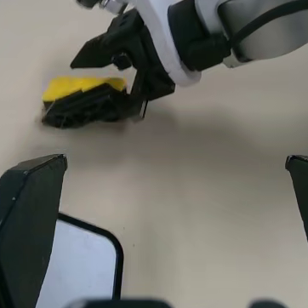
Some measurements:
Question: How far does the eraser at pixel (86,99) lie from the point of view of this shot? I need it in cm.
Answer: 26.0 cm

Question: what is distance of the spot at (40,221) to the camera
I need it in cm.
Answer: 8.0 cm

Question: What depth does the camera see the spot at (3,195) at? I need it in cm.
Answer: 6.9 cm

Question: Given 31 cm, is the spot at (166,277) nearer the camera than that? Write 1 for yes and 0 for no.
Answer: 1

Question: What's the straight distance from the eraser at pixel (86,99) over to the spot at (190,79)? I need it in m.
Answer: 0.084 m

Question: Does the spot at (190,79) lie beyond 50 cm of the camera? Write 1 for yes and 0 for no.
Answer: 0

